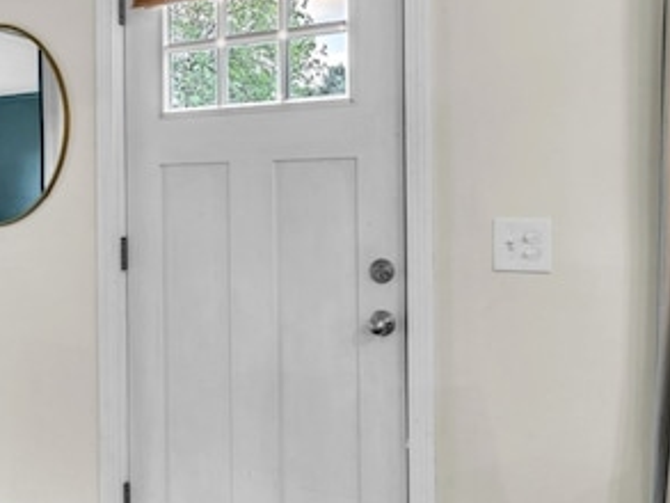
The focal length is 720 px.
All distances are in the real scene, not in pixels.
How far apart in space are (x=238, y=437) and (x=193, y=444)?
6.9 inches

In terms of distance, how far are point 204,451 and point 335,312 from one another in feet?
2.13

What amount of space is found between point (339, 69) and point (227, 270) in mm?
698

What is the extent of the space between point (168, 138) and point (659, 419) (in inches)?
61.7

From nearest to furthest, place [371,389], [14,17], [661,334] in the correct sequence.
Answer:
[661,334] → [371,389] → [14,17]

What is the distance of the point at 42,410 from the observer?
2525 millimetres

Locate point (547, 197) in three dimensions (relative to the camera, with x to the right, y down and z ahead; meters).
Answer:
(0.52, -0.14, 1.84)

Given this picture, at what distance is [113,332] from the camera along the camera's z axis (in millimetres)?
2358

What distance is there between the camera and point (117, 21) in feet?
7.55

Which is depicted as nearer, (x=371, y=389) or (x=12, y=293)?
(x=371, y=389)

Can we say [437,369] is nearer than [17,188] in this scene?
Yes

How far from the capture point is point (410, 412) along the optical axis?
198cm

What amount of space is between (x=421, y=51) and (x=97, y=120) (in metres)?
1.12

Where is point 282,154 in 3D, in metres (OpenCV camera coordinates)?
(-0.16, -0.29, 2.12)

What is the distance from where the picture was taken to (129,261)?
2364 mm

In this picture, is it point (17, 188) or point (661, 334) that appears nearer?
point (661, 334)

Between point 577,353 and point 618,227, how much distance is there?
321mm

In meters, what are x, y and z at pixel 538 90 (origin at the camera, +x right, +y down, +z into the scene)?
(0.50, -0.41, 1.82)

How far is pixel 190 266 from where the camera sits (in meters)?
2.27

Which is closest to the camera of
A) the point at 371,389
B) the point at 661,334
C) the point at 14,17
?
the point at 661,334

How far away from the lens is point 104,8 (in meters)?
2.29

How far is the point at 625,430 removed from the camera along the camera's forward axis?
1.80 metres

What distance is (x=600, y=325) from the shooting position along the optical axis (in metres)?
1.81
